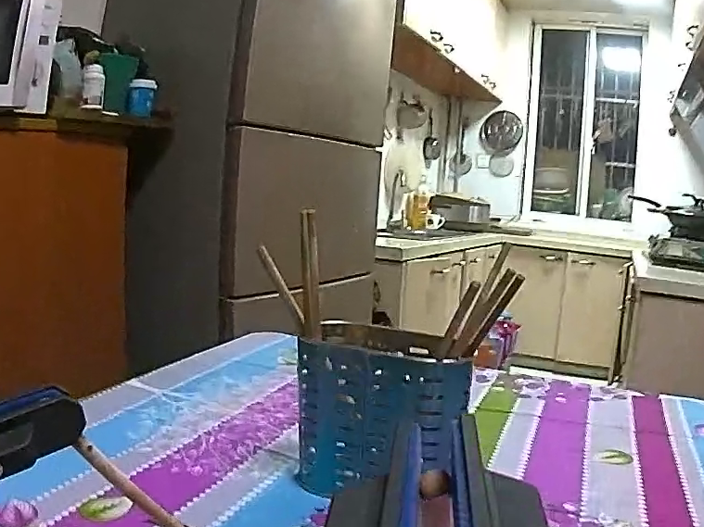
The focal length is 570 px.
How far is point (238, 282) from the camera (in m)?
1.09
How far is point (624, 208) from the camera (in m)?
3.62
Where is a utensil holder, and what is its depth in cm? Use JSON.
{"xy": [368, 380], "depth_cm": 43.7}
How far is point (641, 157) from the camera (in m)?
3.52
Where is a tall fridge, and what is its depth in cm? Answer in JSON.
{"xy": [255, 3], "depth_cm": 97.9}
